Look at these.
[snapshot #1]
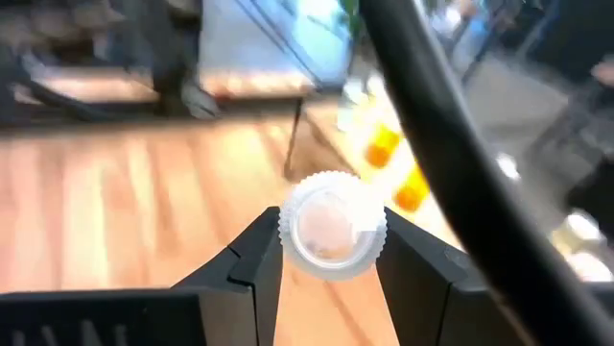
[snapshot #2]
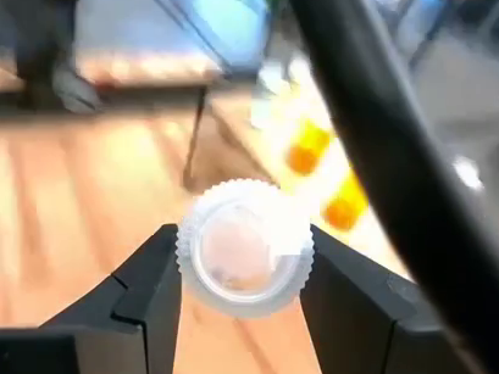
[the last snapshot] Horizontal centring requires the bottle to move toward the left.
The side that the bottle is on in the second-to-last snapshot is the right.
